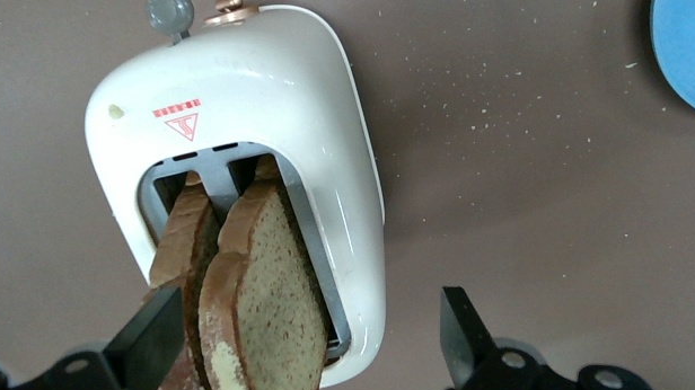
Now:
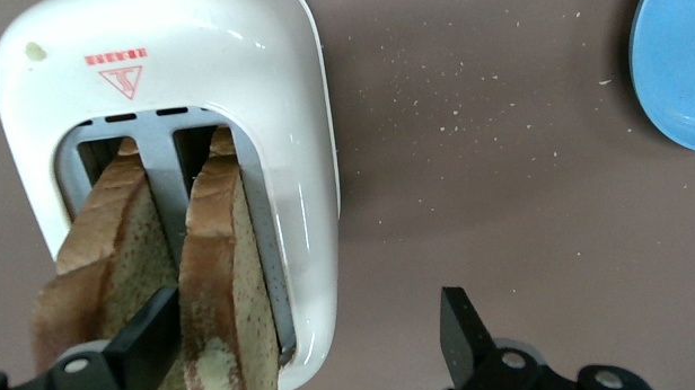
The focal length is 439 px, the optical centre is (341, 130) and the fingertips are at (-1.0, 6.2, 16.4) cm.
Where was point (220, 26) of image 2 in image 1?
[256, 73]
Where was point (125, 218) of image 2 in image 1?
[197, 239]
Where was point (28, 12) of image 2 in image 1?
[107, 81]
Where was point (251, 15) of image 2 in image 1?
[280, 59]
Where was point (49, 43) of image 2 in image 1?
[125, 104]
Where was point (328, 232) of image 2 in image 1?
[370, 235]
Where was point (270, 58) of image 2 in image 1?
[300, 92]
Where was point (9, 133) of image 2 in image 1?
[101, 177]
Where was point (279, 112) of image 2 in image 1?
[313, 138]
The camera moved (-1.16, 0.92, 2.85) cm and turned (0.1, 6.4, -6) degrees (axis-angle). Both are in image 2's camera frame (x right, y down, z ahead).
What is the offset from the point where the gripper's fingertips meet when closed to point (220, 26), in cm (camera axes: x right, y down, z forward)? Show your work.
Same point in image 1: (256, 73)
Lens distortion: small
Corrected for the turn = (256, 73) rotated by (-0.1, -6.4, 6) degrees = (211, 61)
Shift in y = 61 - 26 = 35 px
Pixels from centre = 61 - 130 = -69 px
Depth = (focal length * move down - pixels from centre * move ahead) / shift = (439 * 0.92 - (-69) * 2.85) / 35 = (403.88 - (-196.65)) / 35 = 600.53 / 35 = 17.2 cm
Right of the camera = (x - centre x) * depth / focal length = (220 - 341) * 17.2 / 439 = -4.7 cm
Down from the camera = (y - centre y) * depth / focal length = (26 - 130) * 17.2 / 439 = -4.1 cm
Offset = (right, down, depth) - fingertips = (-4.7, -4.1, 17.2) - (-1.0, 6.2, 16.4) = (-3.7, -10.3, 0.8) cm
Between the fingers? no
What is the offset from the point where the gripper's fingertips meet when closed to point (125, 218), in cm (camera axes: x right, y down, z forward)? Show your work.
Same point in image 1: (197, 239)
Lens distortion: small
Corrected for the turn = (197, 239) rotated by (-0.1, -6.4, 6) degrees = (129, 226)
Shift in y = 226 - 218 = 8 px, too small to triangulate
Depth by eye ≈ 16.7 cm
Right of the camera = (x - centre x) * depth / focal length = (125 - 341) * 16.7 / 439 = -8.2 cm
Down from the camera = (y - centre y) * depth / focal length = (218 - 130) * 16.7 / 439 = 3.3 cm
Offset = (right, down, depth) - fingertips = (-8.2, 3.3, 16.7) - (-1.0, 6.2, 16.4) = (-7.2, -2.9, 0.3) cm
Between the fingers? no
